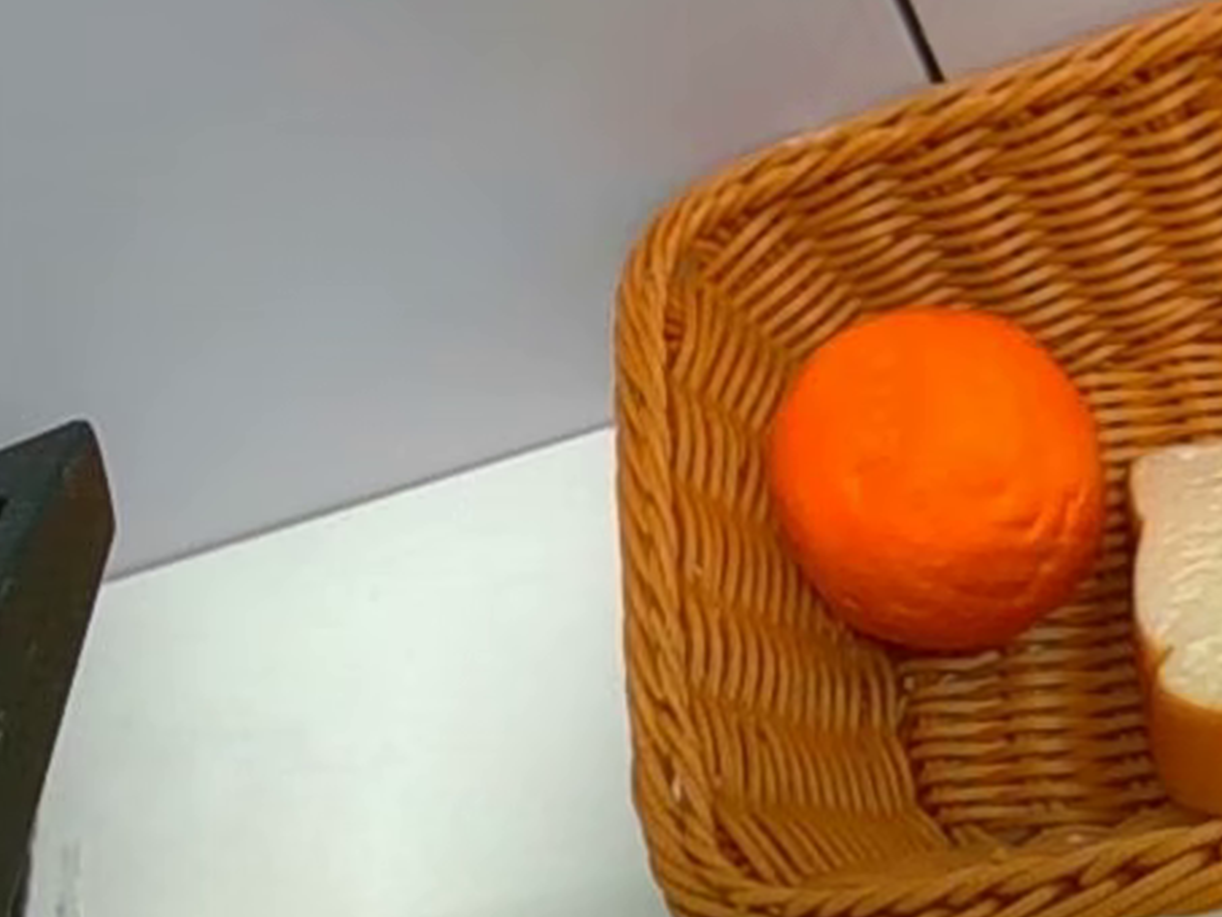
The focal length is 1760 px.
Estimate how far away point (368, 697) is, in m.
0.520
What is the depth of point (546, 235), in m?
0.448
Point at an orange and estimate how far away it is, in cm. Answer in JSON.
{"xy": [934, 424], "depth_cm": 37.0}
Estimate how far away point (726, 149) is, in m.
0.423
